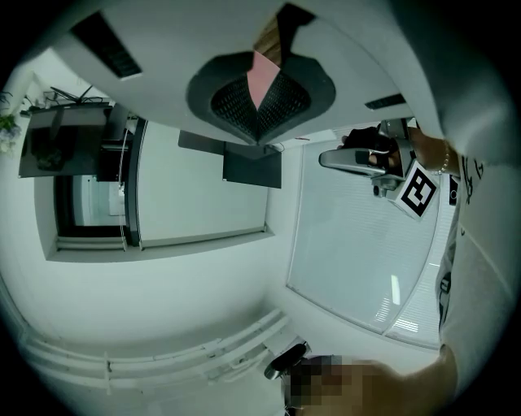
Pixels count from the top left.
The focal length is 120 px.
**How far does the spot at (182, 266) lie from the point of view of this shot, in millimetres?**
845 mm

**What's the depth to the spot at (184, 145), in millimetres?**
699 mm

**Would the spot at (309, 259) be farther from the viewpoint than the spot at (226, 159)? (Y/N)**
Y

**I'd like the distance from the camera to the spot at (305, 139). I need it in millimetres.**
1027 mm

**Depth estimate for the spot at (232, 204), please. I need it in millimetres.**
1240 mm

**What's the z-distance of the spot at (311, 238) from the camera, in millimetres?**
1188 mm

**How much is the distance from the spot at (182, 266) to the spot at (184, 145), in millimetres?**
915 mm

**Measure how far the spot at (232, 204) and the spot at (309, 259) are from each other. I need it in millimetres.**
999 mm

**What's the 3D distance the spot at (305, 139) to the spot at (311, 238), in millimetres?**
981 mm

